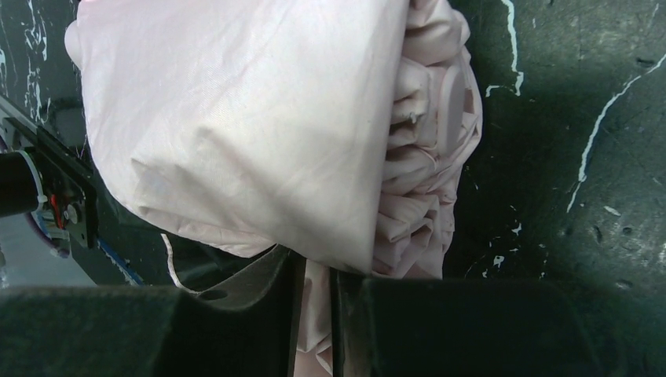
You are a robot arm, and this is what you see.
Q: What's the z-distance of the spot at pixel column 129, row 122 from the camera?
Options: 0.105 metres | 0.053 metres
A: 0.105 metres
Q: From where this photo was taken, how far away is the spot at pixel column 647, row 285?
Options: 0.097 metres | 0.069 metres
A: 0.097 metres
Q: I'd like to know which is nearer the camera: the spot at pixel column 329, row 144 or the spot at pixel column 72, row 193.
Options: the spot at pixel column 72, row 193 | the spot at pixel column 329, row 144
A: the spot at pixel column 329, row 144
